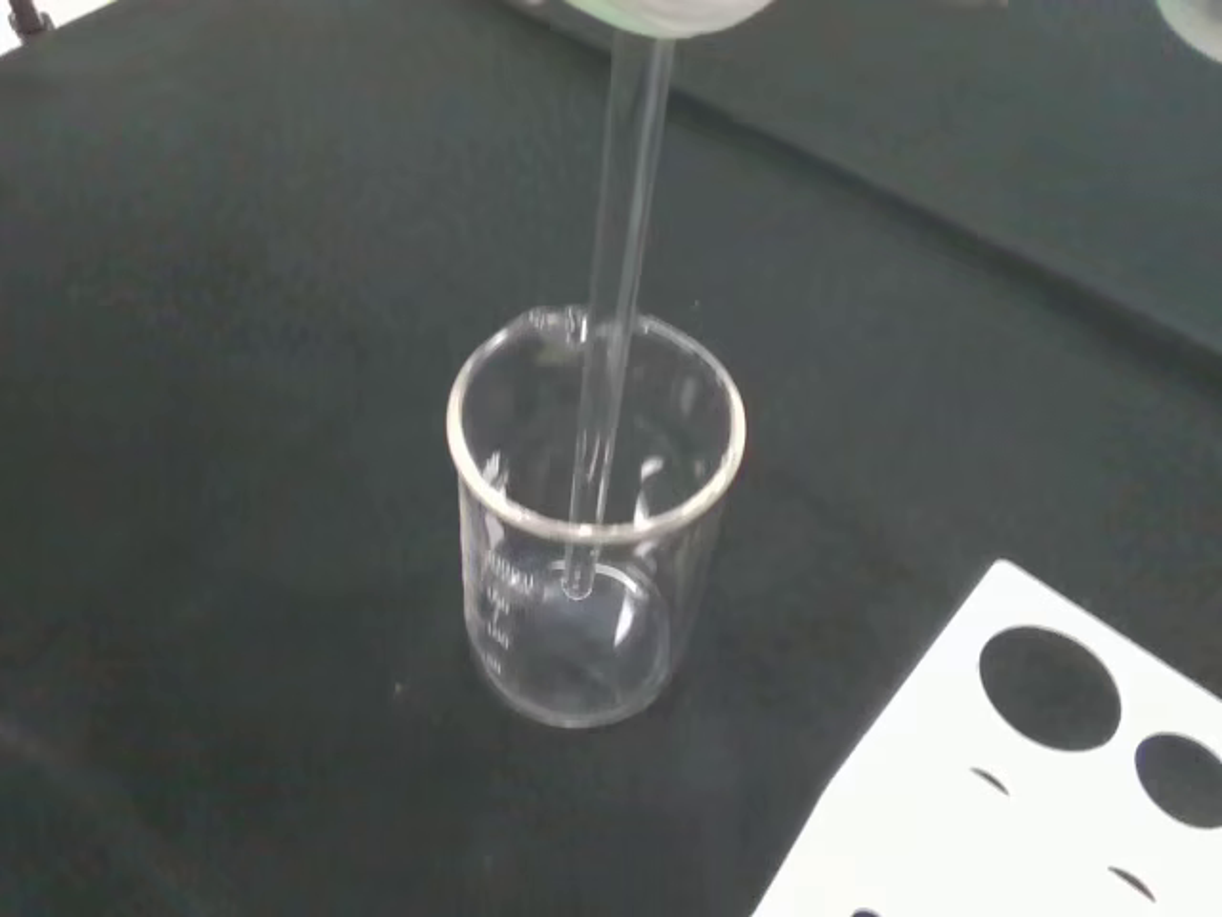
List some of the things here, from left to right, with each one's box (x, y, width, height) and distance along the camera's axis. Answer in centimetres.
clear glass beaker: [447, 308, 298, 420], 28.9 cm
white rack with holes: [756, 562, 466, 355], 23.6 cm

